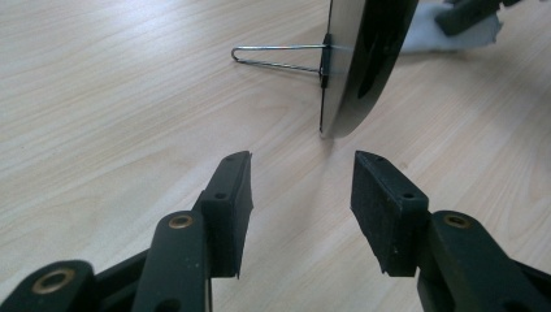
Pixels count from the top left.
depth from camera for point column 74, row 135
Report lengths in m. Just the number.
0.173
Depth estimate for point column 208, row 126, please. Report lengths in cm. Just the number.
19.1
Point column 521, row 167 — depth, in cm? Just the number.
22.0
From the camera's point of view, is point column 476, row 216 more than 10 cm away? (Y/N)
Y
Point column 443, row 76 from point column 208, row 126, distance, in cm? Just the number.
21.6
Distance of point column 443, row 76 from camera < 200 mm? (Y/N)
N
